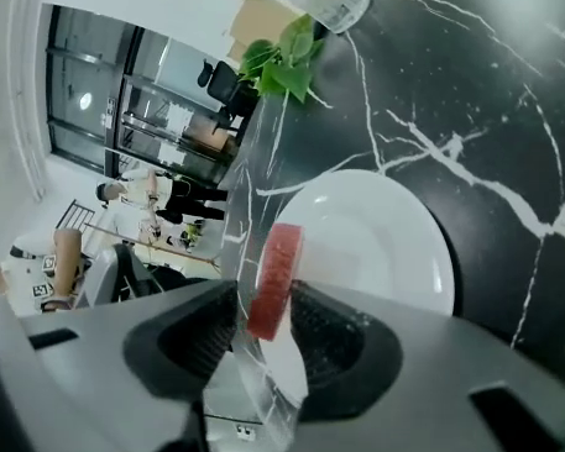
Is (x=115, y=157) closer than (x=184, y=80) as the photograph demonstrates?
No

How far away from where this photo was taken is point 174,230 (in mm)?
3663

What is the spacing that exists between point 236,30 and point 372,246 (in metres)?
3.028

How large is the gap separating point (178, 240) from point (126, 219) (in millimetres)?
1654

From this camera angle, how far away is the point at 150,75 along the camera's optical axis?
1981 mm

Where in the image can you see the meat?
(276, 278)

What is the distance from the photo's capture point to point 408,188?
0.092m

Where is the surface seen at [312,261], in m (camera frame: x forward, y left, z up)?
(0.142, -0.022, -0.026)

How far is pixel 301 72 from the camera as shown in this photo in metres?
0.230

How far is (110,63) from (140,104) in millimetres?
911

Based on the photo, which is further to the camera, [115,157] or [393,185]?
[115,157]

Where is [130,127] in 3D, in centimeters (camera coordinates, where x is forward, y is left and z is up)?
(249.3, 283.6, 174.8)

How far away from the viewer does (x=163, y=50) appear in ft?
5.631

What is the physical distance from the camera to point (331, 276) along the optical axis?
4.92 inches

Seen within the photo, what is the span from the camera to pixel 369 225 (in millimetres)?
108

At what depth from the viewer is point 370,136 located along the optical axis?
0.122 metres

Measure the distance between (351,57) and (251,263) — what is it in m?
0.268

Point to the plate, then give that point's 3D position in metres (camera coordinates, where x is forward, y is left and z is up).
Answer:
(376, 234), at (0.103, -0.053, -0.006)

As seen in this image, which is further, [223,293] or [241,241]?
[241,241]
